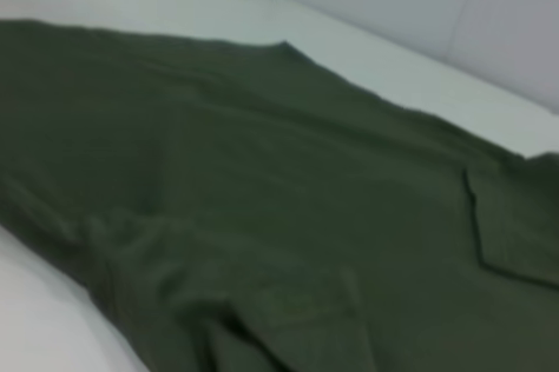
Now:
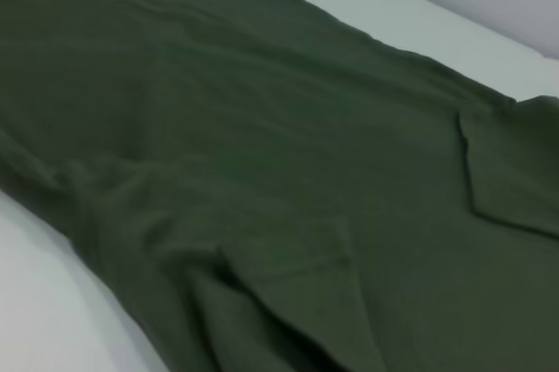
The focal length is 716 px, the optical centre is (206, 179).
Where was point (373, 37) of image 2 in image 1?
[381, 96]
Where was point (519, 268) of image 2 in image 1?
[526, 320]
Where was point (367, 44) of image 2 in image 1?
[376, 103]
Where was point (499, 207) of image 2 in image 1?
[506, 260]
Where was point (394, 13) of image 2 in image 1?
[403, 73]
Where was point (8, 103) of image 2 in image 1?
[31, 162]
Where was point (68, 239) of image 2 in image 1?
[87, 290]
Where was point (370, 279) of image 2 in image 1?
[378, 329]
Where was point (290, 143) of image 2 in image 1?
[300, 198]
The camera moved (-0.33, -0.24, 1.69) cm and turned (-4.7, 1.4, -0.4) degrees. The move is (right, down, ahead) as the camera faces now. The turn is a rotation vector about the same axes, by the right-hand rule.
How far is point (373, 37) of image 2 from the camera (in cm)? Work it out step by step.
In image 1: (381, 96)
Lens distortion: small
Corrected for the turn = (381, 96) rotated by (4.7, -1.4, 0.4) degrees = (365, 38)
Parallax in x = 365 - 373 = -8 px, too small to triangulate
Estimated depth ≈ 77.5 cm
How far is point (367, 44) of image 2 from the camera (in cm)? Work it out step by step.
In image 1: (376, 103)
Lens distortion: small
Corrected for the turn = (376, 103) rotated by (4.7, -1.4, 0.4) degrees = (360, 45)
Parallax in x = 360 - 367 = -7 px, too small to triangulate
Estimated depth ≈ 72.5 cm
